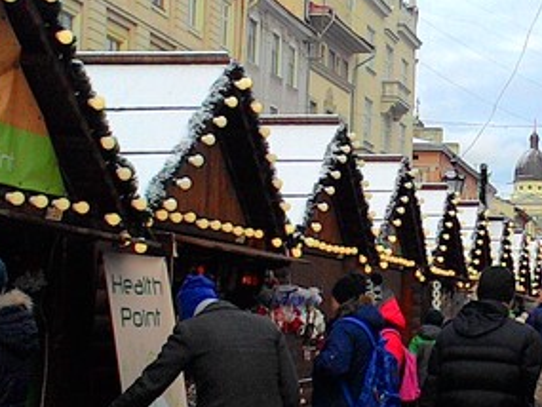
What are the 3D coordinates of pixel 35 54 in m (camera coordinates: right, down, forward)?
(-1.26, -0.81, 7.58)

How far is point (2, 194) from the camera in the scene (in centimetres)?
733

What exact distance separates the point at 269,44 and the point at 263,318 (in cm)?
3763

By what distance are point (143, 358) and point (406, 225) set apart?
34.3 ft

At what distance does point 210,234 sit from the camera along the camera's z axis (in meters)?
10.9

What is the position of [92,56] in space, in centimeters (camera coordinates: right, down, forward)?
(-150, -125, 1179)

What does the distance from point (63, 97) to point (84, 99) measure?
13cm

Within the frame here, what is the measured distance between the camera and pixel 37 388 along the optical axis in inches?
338

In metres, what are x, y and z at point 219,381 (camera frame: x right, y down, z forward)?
(-0.24, 0.84, 6.61)

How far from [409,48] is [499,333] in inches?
2316

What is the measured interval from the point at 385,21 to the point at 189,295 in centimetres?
5361

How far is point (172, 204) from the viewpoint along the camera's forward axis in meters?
9.37

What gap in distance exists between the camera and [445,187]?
23668 mm

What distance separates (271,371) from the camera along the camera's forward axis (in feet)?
22.2

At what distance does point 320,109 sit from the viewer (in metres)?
50.4

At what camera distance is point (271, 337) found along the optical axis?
22.5 feet

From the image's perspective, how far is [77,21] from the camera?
101 ft

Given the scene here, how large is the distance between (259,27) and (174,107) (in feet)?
108
